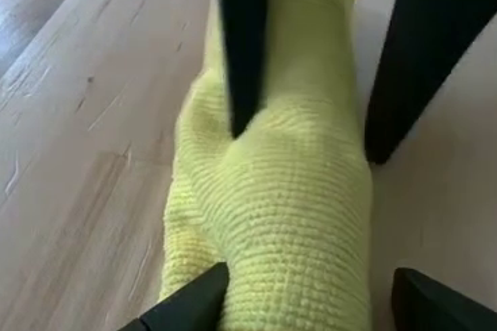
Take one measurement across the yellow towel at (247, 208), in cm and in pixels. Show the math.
True span ≈ 5.4 cm
Opposite edges: (166, 208), (369, 208)
Apparent span = 369 - 166 = 203 px
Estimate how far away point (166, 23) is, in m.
0.177
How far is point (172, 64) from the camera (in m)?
0.166
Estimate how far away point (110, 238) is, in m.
0.131
